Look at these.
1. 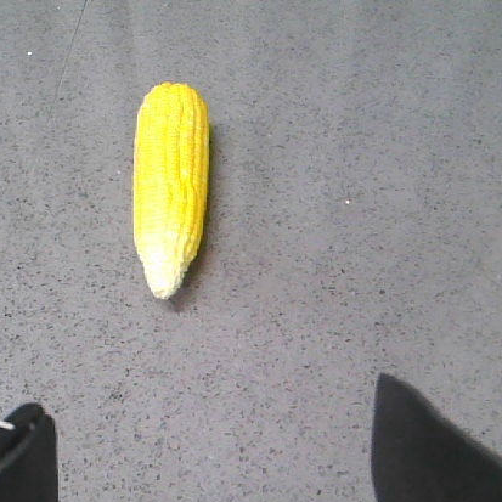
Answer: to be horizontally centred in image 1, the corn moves right.
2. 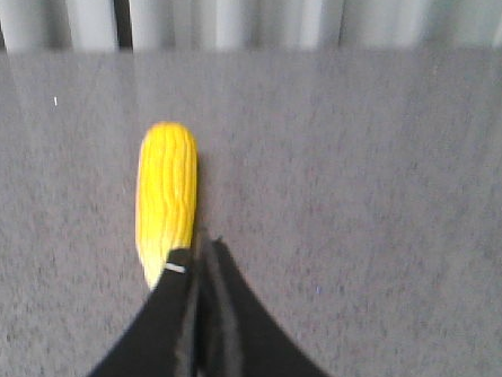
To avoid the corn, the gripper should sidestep right.
